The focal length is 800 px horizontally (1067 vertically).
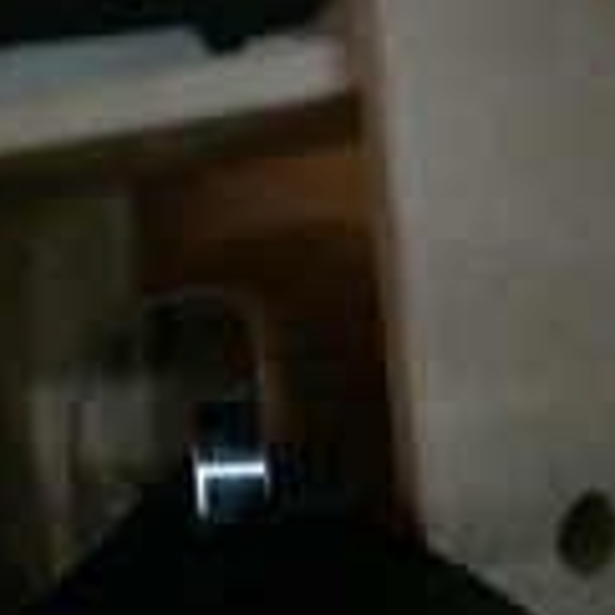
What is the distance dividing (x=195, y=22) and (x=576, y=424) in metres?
0.14

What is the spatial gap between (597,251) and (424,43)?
31 millimetres

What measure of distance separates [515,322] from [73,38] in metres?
0.14

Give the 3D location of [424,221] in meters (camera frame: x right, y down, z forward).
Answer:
(0.014, -0.008, 0.106)

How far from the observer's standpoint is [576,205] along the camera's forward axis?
111mm

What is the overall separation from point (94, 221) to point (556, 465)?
0.386 feet

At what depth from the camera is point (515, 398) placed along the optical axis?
0.358 ft

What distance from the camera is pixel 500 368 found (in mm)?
109

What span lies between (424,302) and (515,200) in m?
0.01

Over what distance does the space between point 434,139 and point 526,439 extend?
3.2 centimetres

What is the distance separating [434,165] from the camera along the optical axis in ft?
0.35

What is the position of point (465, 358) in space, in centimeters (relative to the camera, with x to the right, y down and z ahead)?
(2.0, 0.5, 10.8)

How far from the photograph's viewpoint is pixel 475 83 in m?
0.11

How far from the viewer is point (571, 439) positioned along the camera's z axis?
0.365 feet

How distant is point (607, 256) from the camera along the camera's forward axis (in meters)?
0.11

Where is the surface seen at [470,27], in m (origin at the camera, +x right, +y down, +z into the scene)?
(0.020, -0.026, 0.107)

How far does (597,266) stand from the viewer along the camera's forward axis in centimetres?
11.2

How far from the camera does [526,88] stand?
10.9 centimetres
